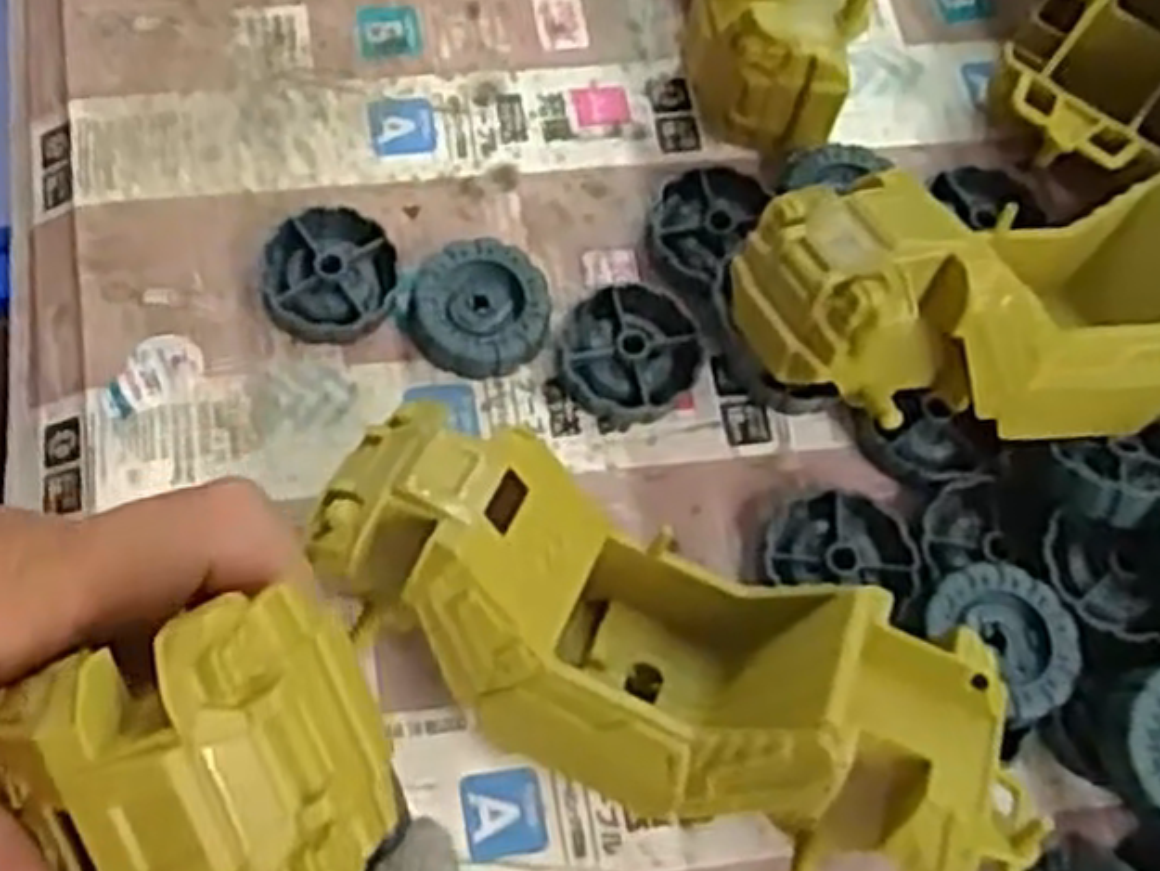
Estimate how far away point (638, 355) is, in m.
0.38
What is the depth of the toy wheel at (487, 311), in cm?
38.7
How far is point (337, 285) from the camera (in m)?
0.38
